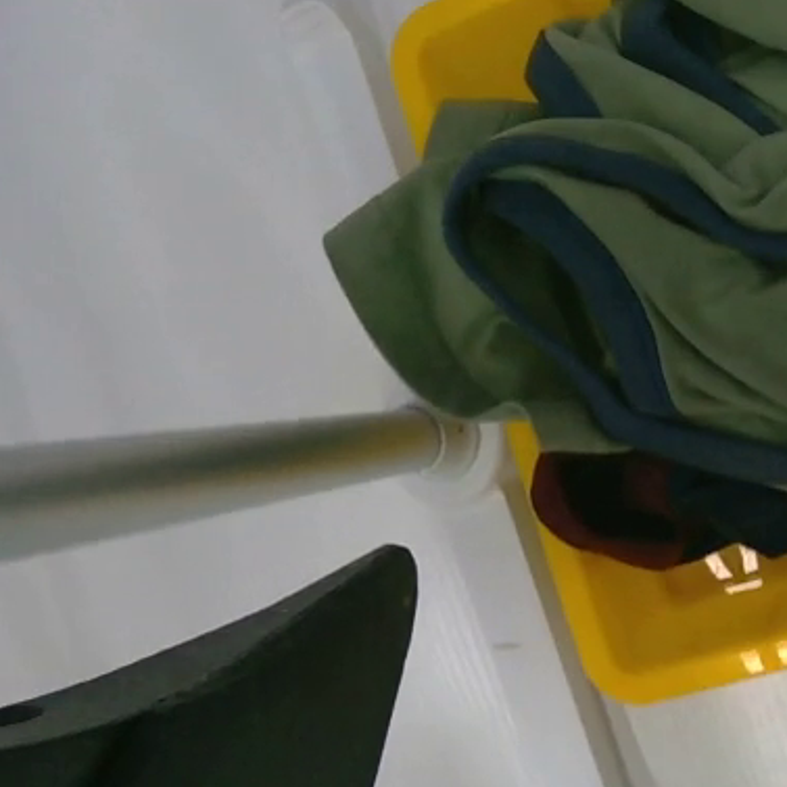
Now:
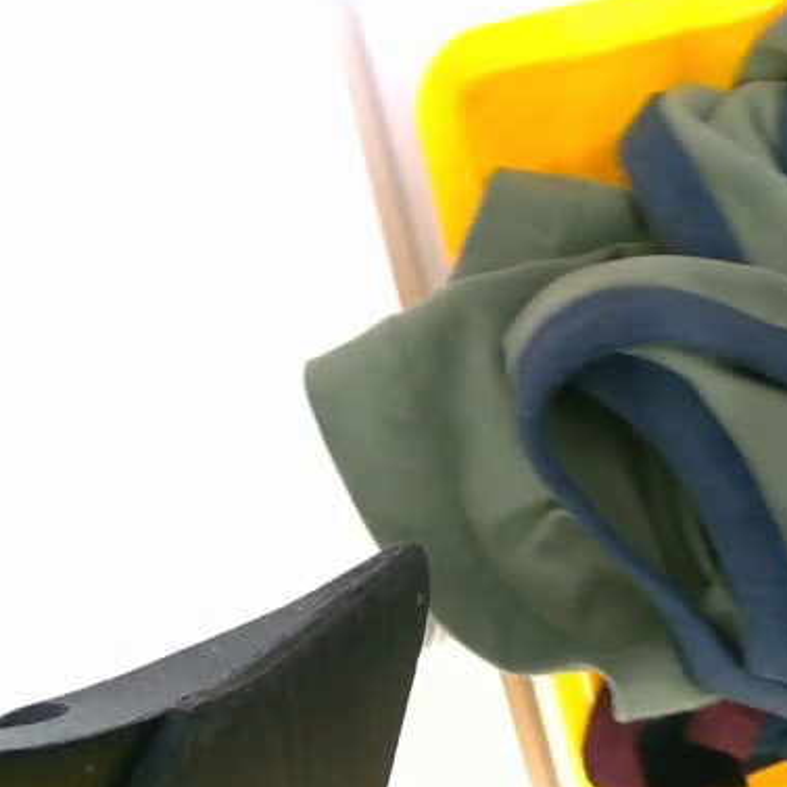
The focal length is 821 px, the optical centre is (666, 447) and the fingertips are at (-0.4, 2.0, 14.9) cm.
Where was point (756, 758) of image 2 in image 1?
[681, 516]
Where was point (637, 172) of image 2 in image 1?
[535, 82]
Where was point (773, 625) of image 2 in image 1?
[638, 364]
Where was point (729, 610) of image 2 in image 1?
[613, 365]
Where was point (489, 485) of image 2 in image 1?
[451, 308]
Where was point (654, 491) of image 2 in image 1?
[568, 299]
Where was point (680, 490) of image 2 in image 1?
[573, 284]
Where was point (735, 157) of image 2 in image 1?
[593, 53]
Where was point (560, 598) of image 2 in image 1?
[510, 385]
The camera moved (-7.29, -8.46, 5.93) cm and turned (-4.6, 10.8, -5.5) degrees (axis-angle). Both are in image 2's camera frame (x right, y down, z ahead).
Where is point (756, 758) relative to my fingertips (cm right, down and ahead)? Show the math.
In image 1: (681, 516)
Lens distortion: small
Without the rotation = (681, 516) rotated by (4.6, -10.8, 5.5) degrees = (522, 444)
Parallax in y = 444 - 758 = -314 px
Pixels from centre = 444 - 447 = -3 px
Depth = (focal length * move down - pixels from centre * move ahead) / parallax = (821 * (-8.46) - (-3) * 5.93) / (-314) = (-6945.66 - (-17.79)) / (-314) = -6927.87 / (-314) = 22.1 cm
Right of the camera = (x - centre x) * depth / focal length = (756 - 666) * 22.1 / 821 = 2.4 cm
Down from the camera = (y - centre y) * depth / focal length = (758 - 447) * 22.1 / 821 = 8.4 cm
Offset = (right, down, depth) - fingertips = (2.4, 8.4, 22.1) - (-0.4, 2.0, 14.9) = (2.8, 6.4, 7.2) cm
Would the fingertips close on that exact spot? no
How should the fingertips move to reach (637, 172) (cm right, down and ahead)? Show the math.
In image 1: (535, 82)
Lens distortion: small
Without the rotation = (535, 82) rotated by (4.6, -10.8, 5.5) degrees = (403, -40)
Parallax in x = 403 - 637 = -234 px
Pixels from centre = 403 - 666 = -263 px
Depth = (focal length * move right - pixels from centre * move ahead) / parallax = (821 * (-7.29) - (-263) * 5.93) / (-234) = (-5985.09 - (-1559.59)) / (-234) = -4425.5 / (-234) = 18.9 cm
Right of the camera = (x - centre x) * depth / focal length = (637 - 666) * 18.9 / 821 = -0.7 cm
Down from the camera = (y - centre y) * depth / focal length = (172 - 447) * 18.9 / 821 = -6.3 cm
Offset = (right, down, depth) - fingertips = (-0.7, -6.3, 18.9) - (-0.4, 2.0, 14.9) = (-0.3, -8.3, 4.0) cm
Would the fingertips close on that exact spot? no
